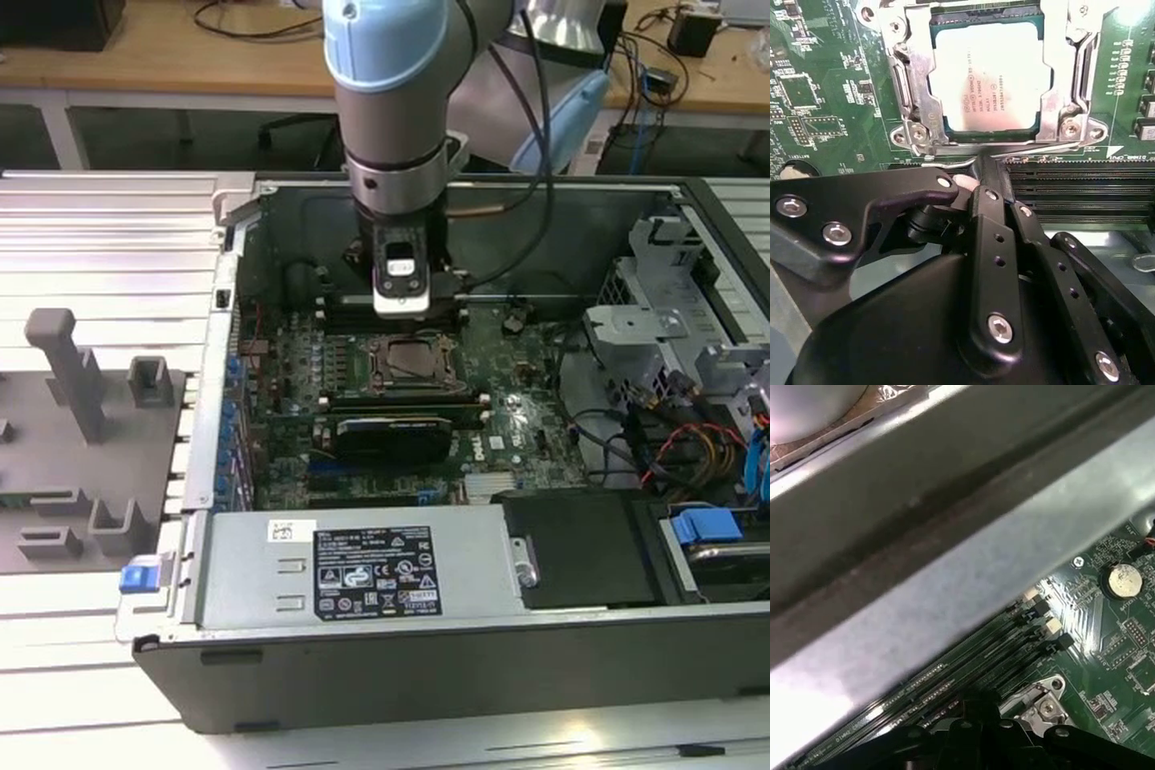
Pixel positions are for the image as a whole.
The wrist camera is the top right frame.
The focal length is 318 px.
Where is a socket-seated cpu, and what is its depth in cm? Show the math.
Pixel: (987, 76)
Edges: (935, 82), (1048, 73)
Apparent size = sqrt((1048 - 935)**2 + (82 - 73)**2) = 113 px
Real size ~ 4.7 cm
Distance from the camera = focal length * real size / apparent size = 318 * 4.7 / 113 = 13.2 cm
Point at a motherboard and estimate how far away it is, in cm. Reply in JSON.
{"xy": [815, 105], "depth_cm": 15.7}
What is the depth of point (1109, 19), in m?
0.117
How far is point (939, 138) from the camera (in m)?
0.151
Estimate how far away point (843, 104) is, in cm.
15.5
